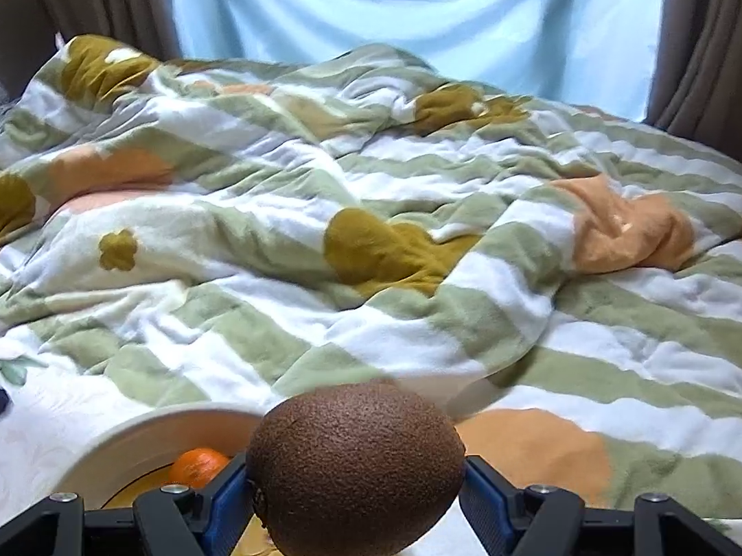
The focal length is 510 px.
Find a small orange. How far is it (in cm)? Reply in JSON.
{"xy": [197, 465], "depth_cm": 22.8}
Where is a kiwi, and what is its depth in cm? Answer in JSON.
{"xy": [357, 467], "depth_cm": 10.9}
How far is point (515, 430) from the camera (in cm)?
43.2
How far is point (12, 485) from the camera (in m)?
0.259
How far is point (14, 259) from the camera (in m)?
0.725
